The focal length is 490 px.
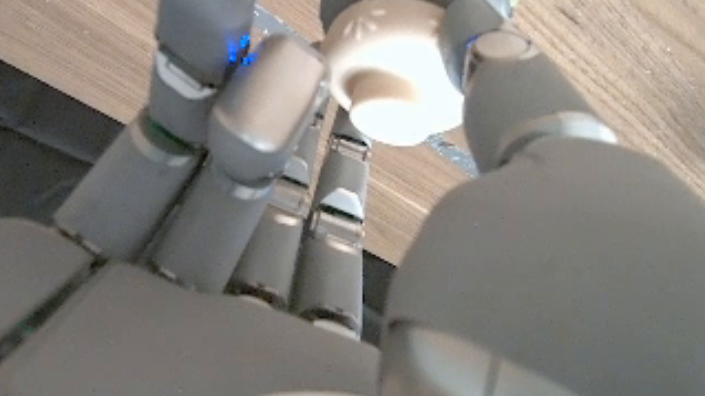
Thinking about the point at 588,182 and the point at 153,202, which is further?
the point at 153,202

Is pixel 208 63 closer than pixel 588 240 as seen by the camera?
No

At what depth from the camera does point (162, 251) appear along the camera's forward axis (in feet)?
0.291

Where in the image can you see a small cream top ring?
(383, 74)

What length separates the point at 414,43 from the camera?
12.7cm

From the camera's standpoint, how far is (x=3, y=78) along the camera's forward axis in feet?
1.345

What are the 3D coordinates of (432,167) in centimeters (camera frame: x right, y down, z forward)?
(6.2, -2.4, 41.1)

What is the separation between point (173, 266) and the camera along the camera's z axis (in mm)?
88

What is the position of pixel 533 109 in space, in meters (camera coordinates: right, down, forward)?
(0.030, -0.014, 0.086)

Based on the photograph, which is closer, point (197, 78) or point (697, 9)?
point (197, 78)

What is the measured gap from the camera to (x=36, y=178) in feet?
1.379

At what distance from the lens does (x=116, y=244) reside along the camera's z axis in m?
0.082

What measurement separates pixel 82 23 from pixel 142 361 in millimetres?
353

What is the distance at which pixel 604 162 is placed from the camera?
0.220 feet

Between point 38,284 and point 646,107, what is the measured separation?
0.315 meters

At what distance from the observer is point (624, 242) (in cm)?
5.8

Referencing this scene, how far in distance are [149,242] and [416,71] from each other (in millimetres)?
78

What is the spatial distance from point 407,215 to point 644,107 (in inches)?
9.86
